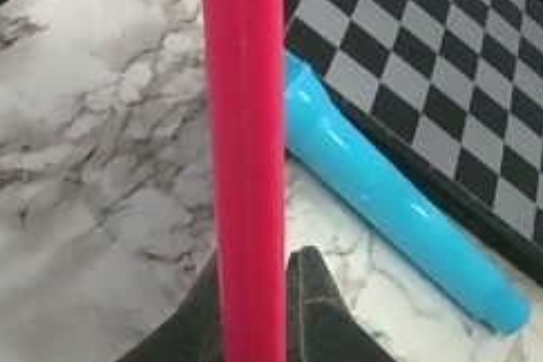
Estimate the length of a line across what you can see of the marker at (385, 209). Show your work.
Real size ≈ 3.5 cm
Edges: (369, 225), (413, 184)
Size in pixels = sqrt((413 - 369)^2 + (225 - 184)^2) = 60 px
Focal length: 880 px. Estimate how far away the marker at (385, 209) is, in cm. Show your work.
Depth = focal length * real size / size in pixels = 880 * 3.5 / 60 = 51.3 cm
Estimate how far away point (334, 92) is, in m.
0.541
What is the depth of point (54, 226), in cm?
40.0
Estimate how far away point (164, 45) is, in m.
0.505
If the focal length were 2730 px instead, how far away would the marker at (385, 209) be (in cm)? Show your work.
Depth = focal length * real size / size in pixels = 2730 * 3.5 / 60 = 159.2 cm
